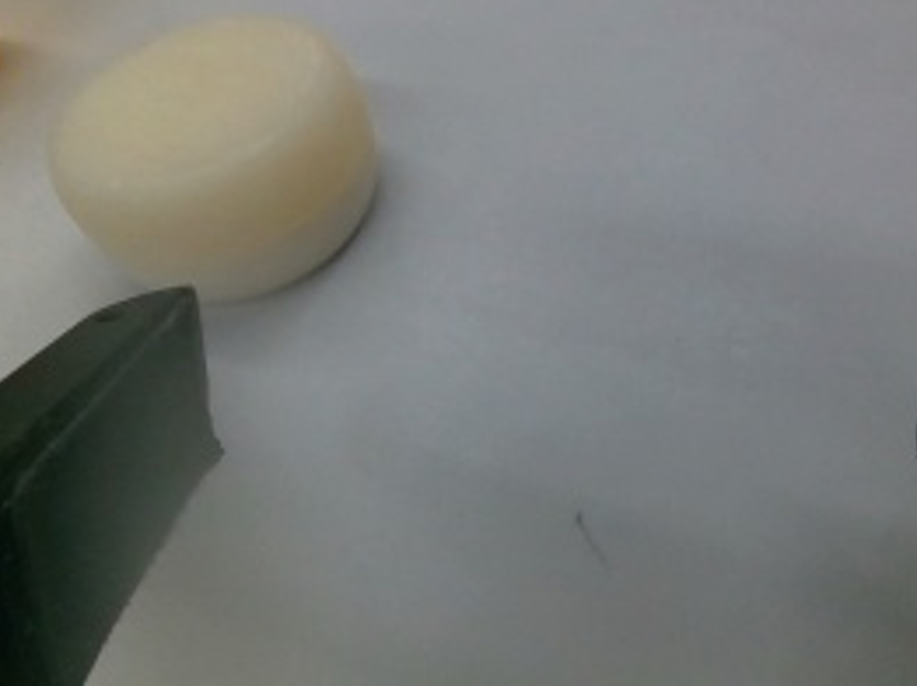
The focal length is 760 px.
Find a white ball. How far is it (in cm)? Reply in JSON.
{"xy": [211, 145], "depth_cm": 14.5}
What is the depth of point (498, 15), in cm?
22.2
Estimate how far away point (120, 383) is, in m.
0.075
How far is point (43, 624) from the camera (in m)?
0.061
